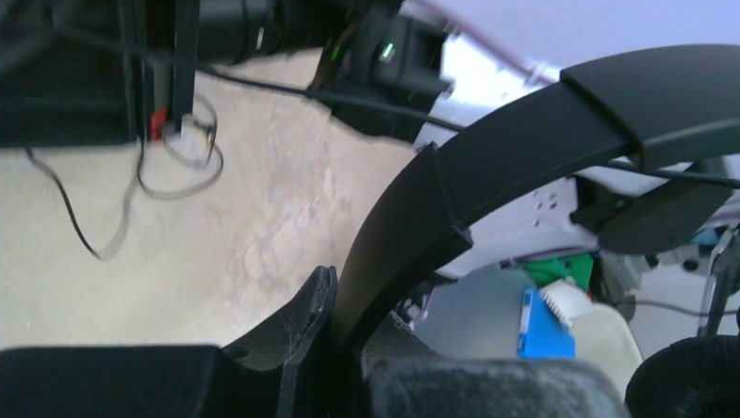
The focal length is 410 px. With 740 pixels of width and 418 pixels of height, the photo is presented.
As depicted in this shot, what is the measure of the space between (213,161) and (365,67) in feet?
1.13

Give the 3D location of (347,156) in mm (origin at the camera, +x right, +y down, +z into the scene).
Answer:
(-38, -87, 675)

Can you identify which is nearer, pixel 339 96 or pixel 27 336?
pixel 339 96

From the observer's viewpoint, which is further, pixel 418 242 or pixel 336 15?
pixel 336 15

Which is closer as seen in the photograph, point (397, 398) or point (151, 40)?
point (397, 398)

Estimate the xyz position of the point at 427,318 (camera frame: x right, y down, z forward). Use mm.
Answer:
(98, 186, 691)

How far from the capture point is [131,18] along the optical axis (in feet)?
0.51

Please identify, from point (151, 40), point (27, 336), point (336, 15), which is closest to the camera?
point (151, 40)

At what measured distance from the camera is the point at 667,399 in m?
0.14

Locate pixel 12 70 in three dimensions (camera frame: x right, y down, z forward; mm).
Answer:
(-136, -53, 151)

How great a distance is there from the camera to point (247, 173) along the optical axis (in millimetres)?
543

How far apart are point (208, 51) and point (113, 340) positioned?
0.34 metres

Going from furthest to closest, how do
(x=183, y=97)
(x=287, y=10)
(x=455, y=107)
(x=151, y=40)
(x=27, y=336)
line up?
(x=27, y=336) > (x=455, y=107) > (x=287, y=10) > (x=183, y=97) > (x=151, y=40)

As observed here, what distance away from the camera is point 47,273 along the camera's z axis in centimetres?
37.3

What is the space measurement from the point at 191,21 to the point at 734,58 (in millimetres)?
176

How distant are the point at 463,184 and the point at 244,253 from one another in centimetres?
48.1

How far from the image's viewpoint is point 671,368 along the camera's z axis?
15.0 cm

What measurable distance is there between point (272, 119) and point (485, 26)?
34.9cm

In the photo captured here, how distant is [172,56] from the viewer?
17.5 centimetres

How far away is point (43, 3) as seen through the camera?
0.485 ft

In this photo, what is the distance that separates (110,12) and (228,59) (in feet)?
0.19

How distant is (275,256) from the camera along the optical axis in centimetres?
53.8

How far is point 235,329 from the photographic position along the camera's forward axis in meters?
0.48
